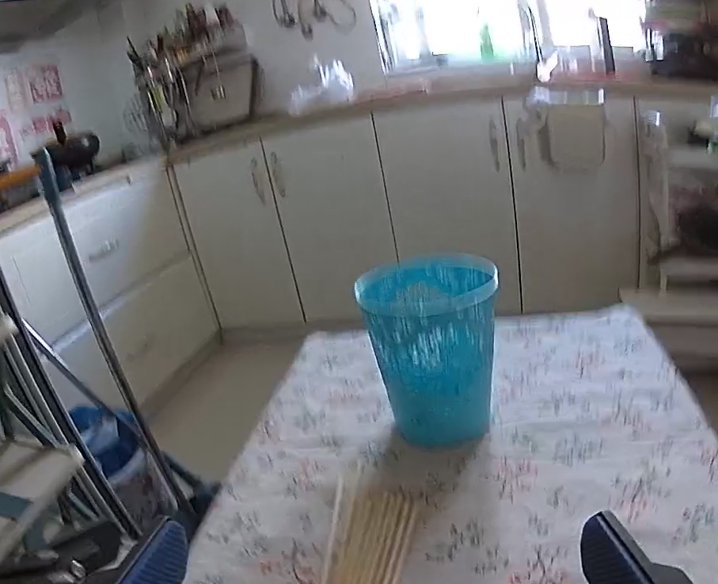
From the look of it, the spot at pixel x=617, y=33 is 58.5 inches from the camera.
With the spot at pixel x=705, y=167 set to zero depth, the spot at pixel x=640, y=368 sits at -15.4 inches.
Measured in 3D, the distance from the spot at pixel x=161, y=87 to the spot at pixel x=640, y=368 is 82.9 inches.
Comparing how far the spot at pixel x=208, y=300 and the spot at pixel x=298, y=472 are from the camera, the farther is the spot at pixel x=208, y=300.
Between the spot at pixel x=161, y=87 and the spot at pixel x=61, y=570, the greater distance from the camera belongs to the spot at pixel x=161, y=87.
